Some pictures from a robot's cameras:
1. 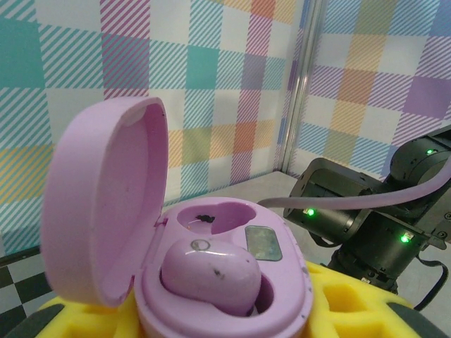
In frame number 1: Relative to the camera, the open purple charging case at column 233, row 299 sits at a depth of 2 inches.
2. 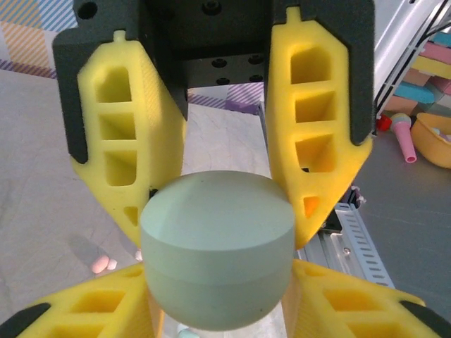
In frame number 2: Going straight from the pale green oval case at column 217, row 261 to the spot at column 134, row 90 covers 2 inches.
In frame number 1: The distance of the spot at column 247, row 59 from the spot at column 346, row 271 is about 22 inches.
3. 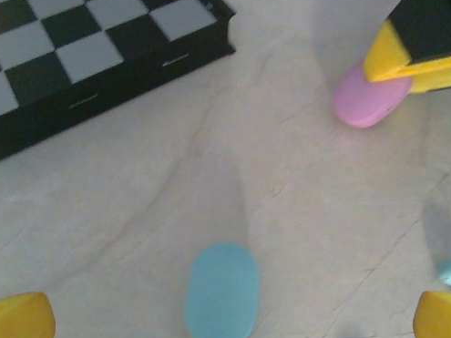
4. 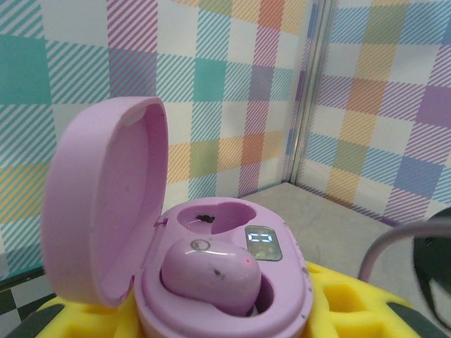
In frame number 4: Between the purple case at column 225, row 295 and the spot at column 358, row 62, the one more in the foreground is the purple case at column 225, row 295.
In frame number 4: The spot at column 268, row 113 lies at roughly 31 inches from the camera.
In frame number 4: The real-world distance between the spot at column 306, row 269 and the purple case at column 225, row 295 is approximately 1 inch.
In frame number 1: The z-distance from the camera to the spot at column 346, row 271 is 11 inches.
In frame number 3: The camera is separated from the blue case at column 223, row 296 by 8 inches.
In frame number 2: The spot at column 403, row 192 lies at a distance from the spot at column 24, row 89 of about 31 inches.
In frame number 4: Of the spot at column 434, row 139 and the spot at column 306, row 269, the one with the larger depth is the spot at column 434, row 139.
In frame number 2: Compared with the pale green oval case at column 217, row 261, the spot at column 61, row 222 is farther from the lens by 11 inches.
